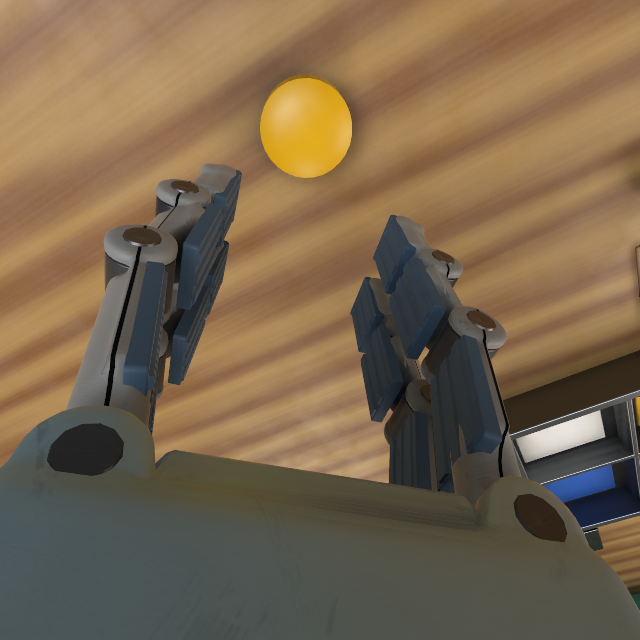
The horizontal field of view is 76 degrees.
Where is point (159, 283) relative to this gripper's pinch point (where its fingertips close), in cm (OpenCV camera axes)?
(-2.5, 1.0, -6.8)

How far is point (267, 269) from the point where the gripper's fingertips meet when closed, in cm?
18.5

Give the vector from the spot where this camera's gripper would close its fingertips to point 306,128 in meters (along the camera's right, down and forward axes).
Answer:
(-0.001, -0.097, 0.095)

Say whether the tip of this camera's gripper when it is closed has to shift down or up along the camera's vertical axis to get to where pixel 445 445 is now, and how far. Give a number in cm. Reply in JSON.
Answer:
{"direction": "down", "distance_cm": 4.3}

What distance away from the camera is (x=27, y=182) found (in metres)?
0.281

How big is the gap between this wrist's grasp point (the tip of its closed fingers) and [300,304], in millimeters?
202

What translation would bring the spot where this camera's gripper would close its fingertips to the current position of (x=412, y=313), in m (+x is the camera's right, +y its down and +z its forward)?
(0.033, 0.015, -0.031)

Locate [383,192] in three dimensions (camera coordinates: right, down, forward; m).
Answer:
(0.046, -0.092, 0.296)

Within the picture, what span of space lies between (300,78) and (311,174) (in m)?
0.053

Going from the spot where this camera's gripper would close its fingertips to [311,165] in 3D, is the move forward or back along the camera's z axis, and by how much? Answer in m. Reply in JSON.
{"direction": "forward", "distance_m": 0.108}

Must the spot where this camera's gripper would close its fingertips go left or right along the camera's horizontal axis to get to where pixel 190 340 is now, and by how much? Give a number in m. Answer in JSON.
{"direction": "left", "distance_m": 0.029}

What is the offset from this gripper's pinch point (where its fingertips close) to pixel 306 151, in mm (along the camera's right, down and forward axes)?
(-2, -86, 103)

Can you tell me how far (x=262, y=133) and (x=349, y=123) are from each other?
0.173 feet

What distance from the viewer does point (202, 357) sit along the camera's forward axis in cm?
37.8

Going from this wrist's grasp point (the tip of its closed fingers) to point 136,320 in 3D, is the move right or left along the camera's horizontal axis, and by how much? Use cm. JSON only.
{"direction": "left", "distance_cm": 2.4}

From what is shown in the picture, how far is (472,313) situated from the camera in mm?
105

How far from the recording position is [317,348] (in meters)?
0.378

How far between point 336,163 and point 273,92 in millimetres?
54

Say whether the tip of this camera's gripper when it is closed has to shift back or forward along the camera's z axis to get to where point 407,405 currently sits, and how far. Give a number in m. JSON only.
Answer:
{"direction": "back", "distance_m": 0.029}

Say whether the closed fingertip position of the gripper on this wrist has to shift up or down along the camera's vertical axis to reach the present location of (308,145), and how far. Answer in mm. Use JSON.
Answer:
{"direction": "up", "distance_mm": 89}
